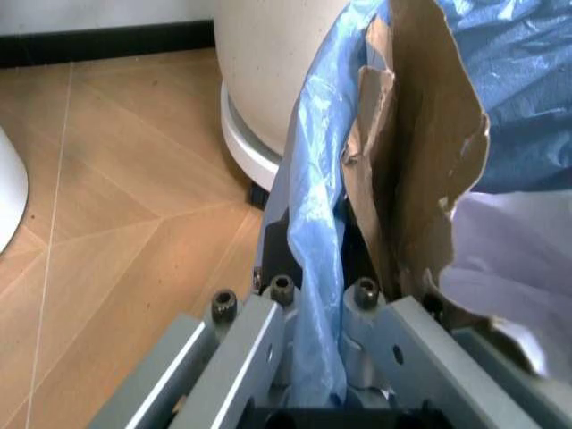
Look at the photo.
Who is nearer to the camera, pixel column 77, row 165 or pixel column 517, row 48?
Pixel column 517, row 48.
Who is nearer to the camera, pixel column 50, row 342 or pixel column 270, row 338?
Pixel column 270, row 338.
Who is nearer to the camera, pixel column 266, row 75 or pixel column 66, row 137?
Pixel column 266, row 75.
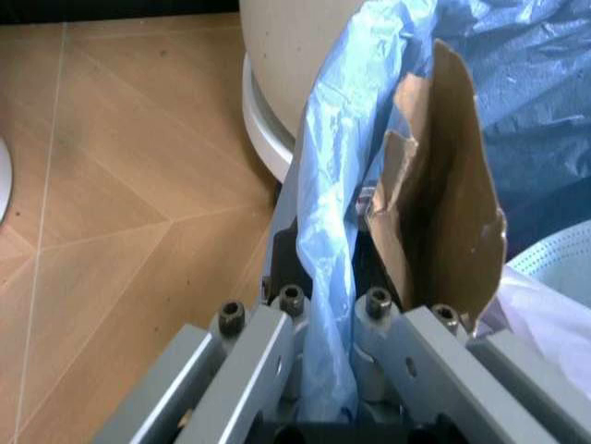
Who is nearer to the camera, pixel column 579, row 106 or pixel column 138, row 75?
Pixel column 579, row 106.
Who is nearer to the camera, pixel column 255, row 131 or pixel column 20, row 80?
Pixel column 255, row 131.
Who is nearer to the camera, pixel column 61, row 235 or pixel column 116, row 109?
Pixel column 61, row 235.
